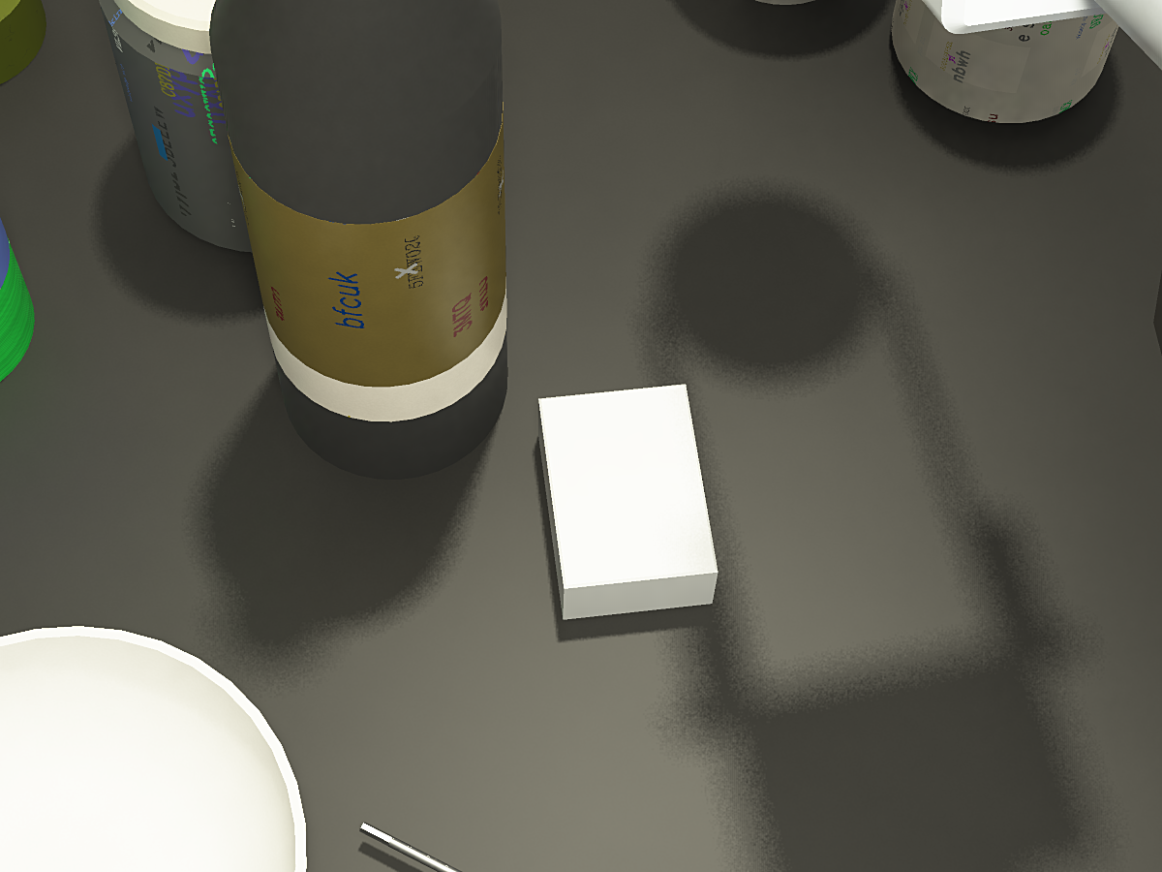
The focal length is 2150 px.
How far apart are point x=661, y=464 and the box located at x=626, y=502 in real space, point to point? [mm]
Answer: 18 mm
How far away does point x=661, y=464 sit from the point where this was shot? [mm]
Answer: 681 mm
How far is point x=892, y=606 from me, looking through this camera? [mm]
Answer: 688 mm
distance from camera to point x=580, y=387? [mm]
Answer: 724 mm
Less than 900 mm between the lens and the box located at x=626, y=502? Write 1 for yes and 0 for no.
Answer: 1
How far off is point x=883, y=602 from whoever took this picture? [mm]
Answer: 688 mm
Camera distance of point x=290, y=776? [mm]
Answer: 609 mm
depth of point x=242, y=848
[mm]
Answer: 631 mm
